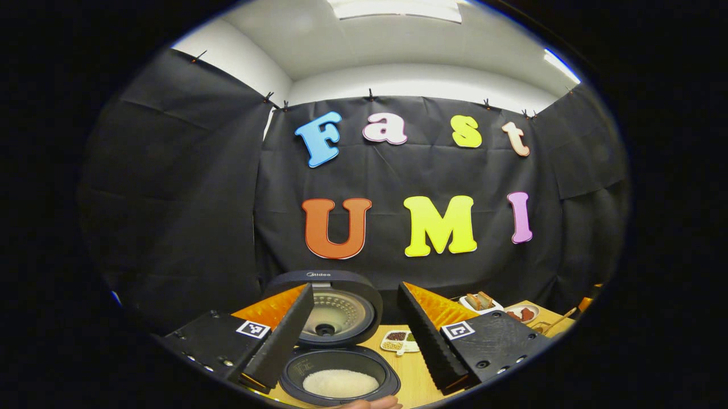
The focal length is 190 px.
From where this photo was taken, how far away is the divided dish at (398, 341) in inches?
I'd estimate 18.8 inches.
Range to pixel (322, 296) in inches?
Roughly 10.5 inches.
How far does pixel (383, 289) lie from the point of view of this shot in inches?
It's about 26.7 inches away.
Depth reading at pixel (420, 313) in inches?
Roughly 3.6 inches from the viewpoint.
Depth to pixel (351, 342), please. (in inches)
11.1 inches.
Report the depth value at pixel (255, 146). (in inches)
Close to 30.2 inches.
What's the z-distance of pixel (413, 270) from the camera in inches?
The camera is 27.2 inches from pixel (413, 270).
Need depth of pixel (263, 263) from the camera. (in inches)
29.2 inches from the camera.
